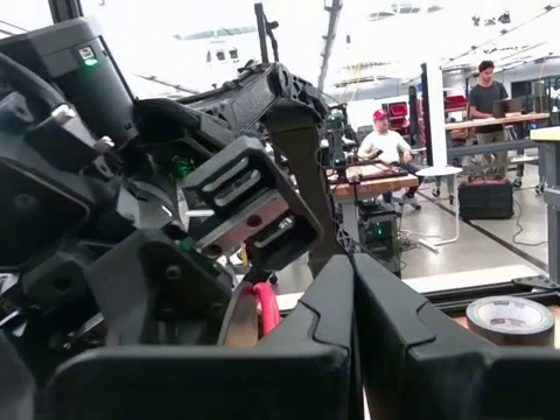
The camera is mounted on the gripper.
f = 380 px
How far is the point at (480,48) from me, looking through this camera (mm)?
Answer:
Estimated at 4655 mm.
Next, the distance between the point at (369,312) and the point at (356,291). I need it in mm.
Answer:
8 mm
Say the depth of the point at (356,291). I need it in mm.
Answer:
The point at (356,291) sits about 87 mm away.
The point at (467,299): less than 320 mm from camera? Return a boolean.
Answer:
false
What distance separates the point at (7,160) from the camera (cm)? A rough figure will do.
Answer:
Around 14 cm.
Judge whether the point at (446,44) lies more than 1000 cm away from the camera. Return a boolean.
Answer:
false
